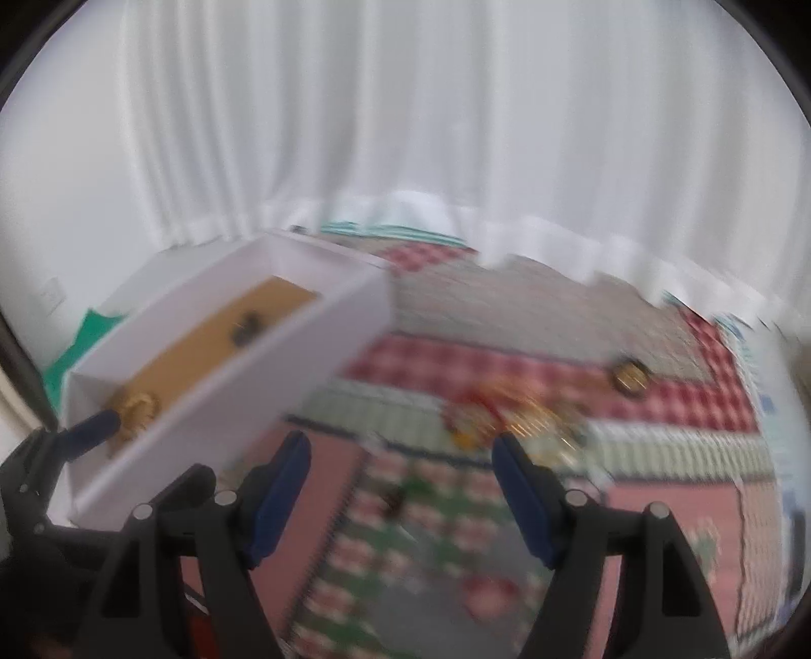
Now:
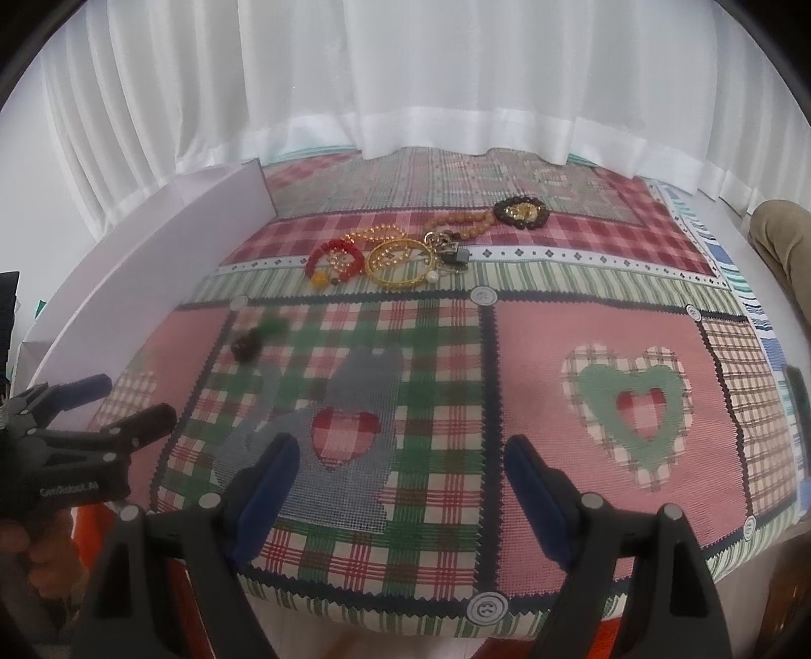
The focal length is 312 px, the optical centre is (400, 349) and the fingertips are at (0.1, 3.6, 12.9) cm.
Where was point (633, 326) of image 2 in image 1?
[695, 502]
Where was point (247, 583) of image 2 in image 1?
out of view
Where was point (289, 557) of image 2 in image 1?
out of view
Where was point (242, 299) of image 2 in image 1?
[373, 437]
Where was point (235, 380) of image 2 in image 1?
[379, 534]
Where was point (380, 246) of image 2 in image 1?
[518, 408]
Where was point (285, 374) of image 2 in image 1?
[435, 539]
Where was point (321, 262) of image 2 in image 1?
[461, 415]
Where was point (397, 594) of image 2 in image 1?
out of view
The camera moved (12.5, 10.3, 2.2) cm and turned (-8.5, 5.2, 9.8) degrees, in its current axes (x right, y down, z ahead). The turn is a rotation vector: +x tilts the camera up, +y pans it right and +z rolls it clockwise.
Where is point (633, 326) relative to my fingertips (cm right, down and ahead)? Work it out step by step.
In image 1: (695, 502)
Lens distortion: too large to triangulate
Estimated depth ≈ 22.1 cm
Right of the camera ≈ 20.9 cm
Down from the camera ≈ -2.1 cm
From the fingertips = (right, down, depth) - fingertips = (20.9, -2.1, 22.1) - (0.1, 3.6, 12.9) = (20.8, -5.7, 9.2) cm
Between the fingers? no
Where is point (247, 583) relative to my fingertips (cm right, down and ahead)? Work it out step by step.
In image 1: out of view, so can't triangulate
Estimated depth ≈ 13.8 cm
Right of the camera ≈ -9.7 cm
Down from the camera ≈ 14.8 cm
From the fingertips = (right, down, depth) - fingertips = (-9.7, 14.8, 13.8) - (0.1, 3.6, 12.9) = (-9.8, 11.2, 0.9) cm
Between the fingers? no
